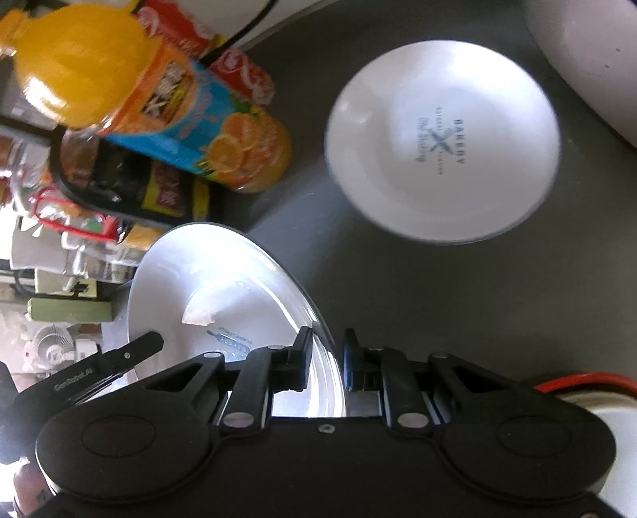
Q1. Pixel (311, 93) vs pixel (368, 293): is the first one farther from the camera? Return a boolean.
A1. True

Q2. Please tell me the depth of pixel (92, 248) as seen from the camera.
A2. It's about 11.2 in away.

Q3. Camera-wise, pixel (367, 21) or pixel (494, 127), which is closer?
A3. It looks like pixel (494, 127) is nearer.

